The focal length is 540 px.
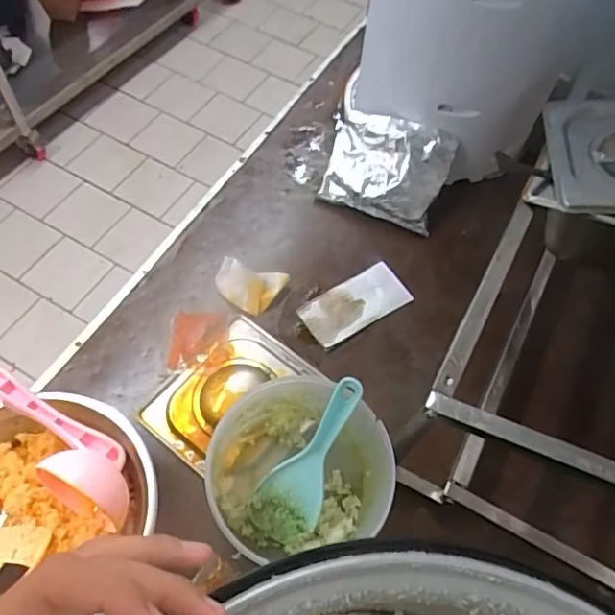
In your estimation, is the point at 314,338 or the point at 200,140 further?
the point at 200,140

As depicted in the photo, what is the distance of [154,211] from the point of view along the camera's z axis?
167.1 centimetres

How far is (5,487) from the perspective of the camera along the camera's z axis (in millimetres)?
546

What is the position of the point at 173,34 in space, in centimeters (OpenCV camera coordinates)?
(-50.0, -101.7, 201.3)

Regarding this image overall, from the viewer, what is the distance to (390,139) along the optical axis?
2.395 feet

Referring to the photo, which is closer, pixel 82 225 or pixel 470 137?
pixel 470 137

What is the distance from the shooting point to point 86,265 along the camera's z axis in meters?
1.564

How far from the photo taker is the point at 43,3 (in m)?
1.799

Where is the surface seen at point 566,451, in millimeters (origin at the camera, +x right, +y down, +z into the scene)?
(180, 100, 376)

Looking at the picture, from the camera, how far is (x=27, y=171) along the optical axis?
1.654 meters

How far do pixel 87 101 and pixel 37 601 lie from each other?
6.522 ft

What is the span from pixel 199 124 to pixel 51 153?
1.556 feet

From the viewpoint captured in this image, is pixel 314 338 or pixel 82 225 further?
pixel 82 225

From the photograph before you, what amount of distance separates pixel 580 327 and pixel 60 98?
1.582 meters

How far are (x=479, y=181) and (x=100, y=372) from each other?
23.41 inches

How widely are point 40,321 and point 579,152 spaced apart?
4.518ft

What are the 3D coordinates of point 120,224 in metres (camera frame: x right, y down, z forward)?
(-0.564, -0.252, 1.628)

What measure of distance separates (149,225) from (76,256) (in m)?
0.229

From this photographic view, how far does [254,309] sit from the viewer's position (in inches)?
26.96

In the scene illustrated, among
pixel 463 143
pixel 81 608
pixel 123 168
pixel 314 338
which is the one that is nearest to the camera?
pixel 81 608

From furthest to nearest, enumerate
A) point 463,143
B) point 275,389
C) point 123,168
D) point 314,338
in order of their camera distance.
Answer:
point 123,168, point 463,143, point 314,338, point 275,389

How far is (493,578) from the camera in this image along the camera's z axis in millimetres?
260

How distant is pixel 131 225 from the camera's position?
1.633 metres
